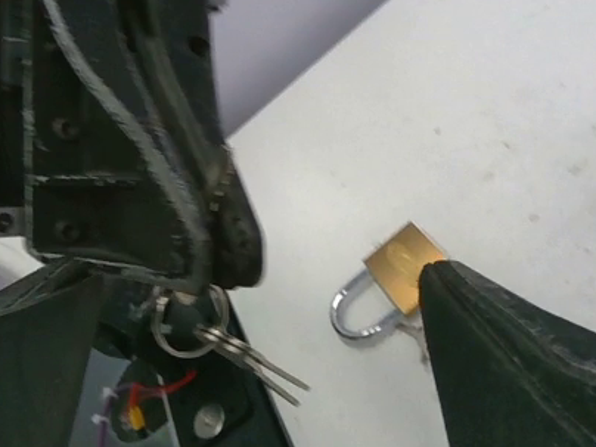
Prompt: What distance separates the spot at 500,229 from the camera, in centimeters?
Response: ~48.0 cm

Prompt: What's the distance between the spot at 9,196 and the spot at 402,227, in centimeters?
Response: ~38.1 cm

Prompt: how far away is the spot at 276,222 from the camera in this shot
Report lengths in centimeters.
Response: ~62.7 cm

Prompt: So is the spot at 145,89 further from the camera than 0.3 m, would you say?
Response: Nope

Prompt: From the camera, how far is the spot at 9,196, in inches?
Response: ~7.7 in

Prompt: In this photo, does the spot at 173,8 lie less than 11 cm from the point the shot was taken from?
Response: Nope

